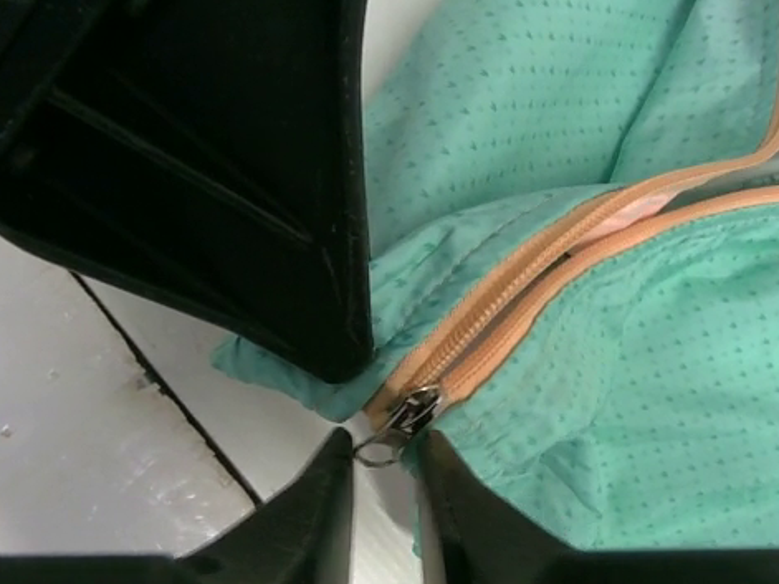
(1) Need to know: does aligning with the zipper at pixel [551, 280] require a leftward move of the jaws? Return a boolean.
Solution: False
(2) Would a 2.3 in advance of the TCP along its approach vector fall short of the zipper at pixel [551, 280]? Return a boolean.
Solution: False
